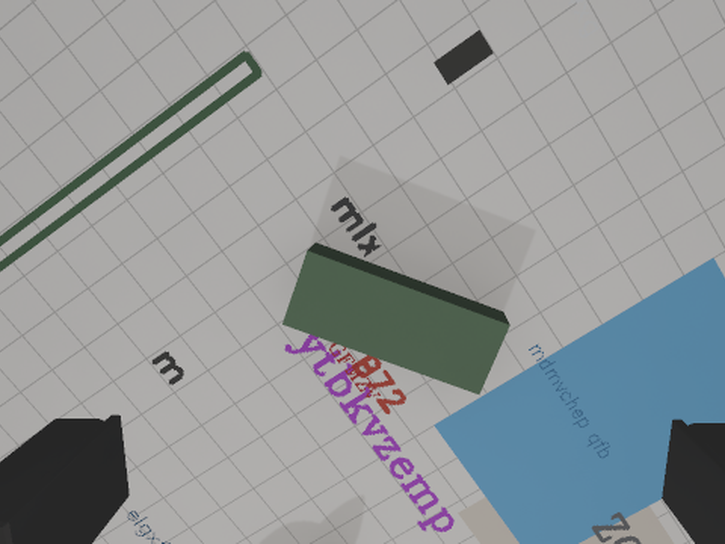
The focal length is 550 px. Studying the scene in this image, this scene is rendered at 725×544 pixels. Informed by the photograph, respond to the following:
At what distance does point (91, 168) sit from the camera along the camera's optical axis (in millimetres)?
169

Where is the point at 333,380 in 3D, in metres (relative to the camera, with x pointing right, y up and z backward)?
(-0.009, -0.035, -0.177)

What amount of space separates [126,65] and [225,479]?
0.13 m

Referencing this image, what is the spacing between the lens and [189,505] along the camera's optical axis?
19.3cm

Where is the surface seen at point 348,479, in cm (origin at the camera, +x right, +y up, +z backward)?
(-0.5, -7.0, -18.5)

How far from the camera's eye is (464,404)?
17.5 centimetres

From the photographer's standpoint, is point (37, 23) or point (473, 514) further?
point (473, 514)

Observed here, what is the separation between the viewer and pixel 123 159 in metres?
0.17

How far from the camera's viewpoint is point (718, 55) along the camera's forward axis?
14.4cm

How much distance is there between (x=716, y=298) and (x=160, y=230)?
6.71 inches

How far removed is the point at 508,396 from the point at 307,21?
127 millimetres

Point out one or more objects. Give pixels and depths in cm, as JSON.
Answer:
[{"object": "block", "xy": [396, 318], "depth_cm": 15.7}]

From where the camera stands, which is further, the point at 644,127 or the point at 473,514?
the point at 473,514

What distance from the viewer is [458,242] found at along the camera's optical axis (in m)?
0.16

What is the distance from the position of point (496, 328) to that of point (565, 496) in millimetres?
71

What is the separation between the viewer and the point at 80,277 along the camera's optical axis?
178 millimetres

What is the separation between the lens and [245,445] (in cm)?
18.6
